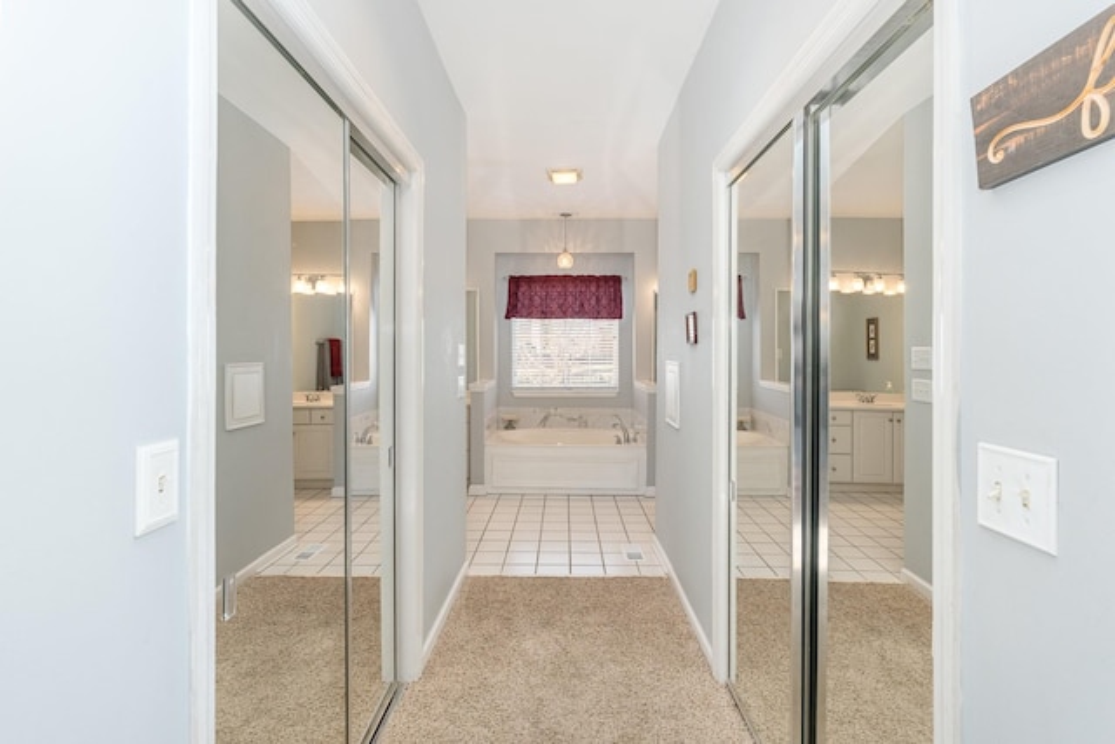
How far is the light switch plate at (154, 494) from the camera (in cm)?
84.0
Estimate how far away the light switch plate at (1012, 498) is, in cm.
75.7
